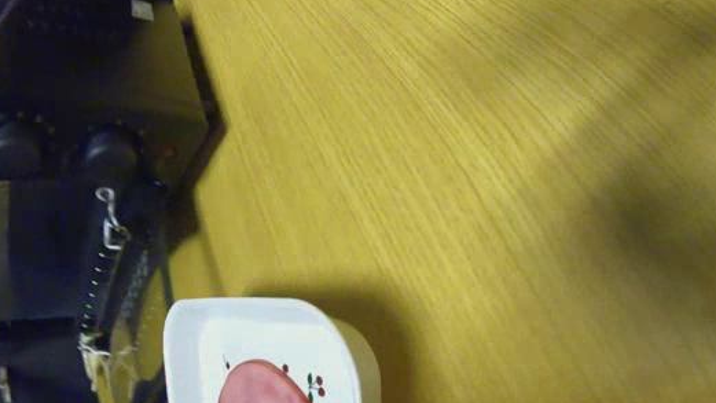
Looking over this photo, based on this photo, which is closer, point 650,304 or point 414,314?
point 650,304

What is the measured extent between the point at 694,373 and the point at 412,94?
16.7cm

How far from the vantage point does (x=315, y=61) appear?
0.825 feet

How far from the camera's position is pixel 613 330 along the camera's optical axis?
11.3 centimetres

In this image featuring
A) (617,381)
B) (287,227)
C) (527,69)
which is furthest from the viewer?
(287,227)

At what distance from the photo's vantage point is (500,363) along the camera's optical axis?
0.444 ft

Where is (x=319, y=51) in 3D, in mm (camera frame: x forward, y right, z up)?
(251, -23, 104)

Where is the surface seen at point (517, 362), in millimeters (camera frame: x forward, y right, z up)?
(131, 53, -60)

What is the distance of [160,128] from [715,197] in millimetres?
296

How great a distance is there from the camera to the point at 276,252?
0.23m

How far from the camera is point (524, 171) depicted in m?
0.15

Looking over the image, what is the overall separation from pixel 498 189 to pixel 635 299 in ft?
0.22

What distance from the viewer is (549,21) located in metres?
0.15

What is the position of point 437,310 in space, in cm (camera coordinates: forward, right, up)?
(15.8, 3.0, -4.6)

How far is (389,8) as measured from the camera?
0.725ft

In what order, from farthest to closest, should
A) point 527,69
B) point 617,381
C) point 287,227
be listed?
point 287,227, point 527,69, point 617,381

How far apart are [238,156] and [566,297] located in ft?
0.74

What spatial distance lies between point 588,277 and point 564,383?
1.57 inches

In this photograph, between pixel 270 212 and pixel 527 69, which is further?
pixel 270 212

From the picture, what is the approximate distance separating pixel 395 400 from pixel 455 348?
1.54 inches

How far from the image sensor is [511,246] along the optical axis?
0.476 feet

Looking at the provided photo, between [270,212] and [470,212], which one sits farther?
[270,212]

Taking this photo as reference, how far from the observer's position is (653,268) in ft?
0.36
